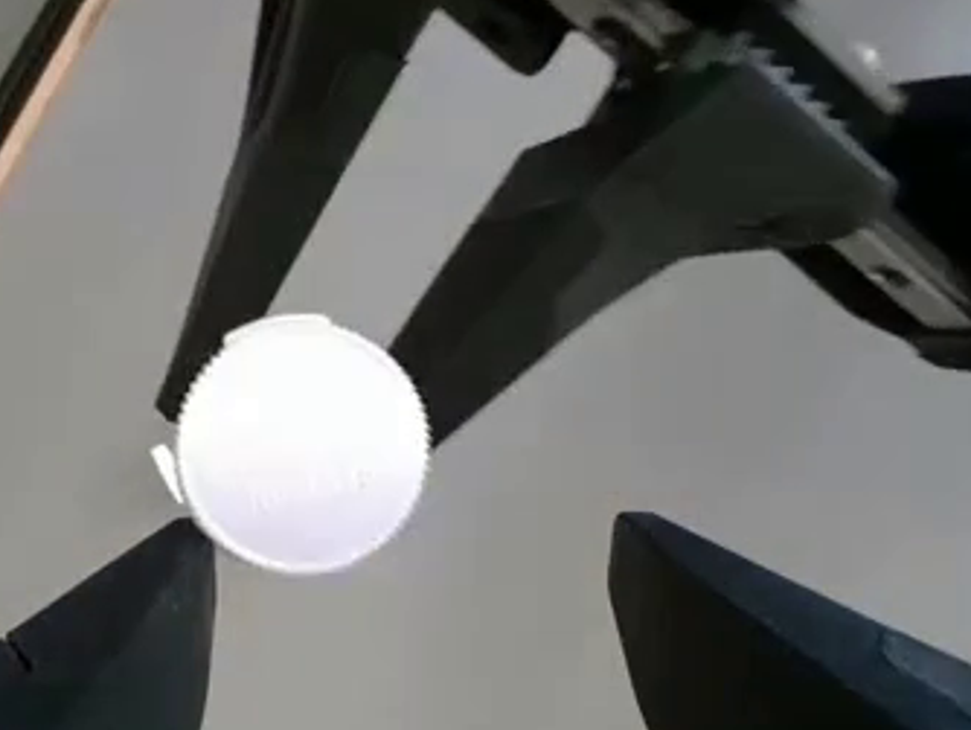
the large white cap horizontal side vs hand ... Left
